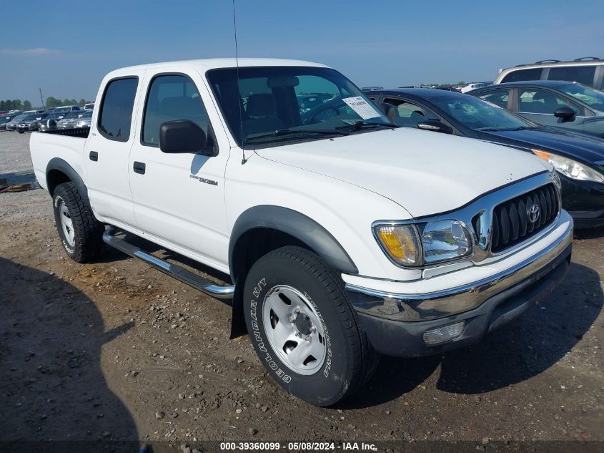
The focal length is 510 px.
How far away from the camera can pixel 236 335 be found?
3.44 metres

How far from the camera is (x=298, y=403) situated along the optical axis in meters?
3.04

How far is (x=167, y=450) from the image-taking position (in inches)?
106

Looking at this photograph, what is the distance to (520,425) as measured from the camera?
2.74m

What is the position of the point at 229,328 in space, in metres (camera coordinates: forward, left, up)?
(4.02, 0.58, -0.80)

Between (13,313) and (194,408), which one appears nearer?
(194,408)

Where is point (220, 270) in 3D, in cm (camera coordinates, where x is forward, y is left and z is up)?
(364, 59, -31)

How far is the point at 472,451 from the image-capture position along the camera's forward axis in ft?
8.43

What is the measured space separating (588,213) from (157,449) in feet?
15.8

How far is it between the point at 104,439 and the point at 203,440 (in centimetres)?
56

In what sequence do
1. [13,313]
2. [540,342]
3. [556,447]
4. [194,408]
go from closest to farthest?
[556,447]
[194,408]
[540,342]
[13,313]

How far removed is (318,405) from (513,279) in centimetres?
128

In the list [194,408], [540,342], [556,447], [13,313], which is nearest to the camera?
[556,447]

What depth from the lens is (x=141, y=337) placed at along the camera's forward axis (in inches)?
155

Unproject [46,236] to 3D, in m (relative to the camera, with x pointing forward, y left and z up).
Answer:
(6.72, 3.39, -0.13)

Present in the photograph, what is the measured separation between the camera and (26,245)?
6.40 m

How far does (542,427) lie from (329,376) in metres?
1.17

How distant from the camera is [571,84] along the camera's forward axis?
819cm

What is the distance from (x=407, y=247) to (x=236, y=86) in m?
1.87

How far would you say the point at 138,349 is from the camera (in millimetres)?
3756

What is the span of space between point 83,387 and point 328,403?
1638 mm

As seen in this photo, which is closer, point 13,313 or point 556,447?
point 556,447
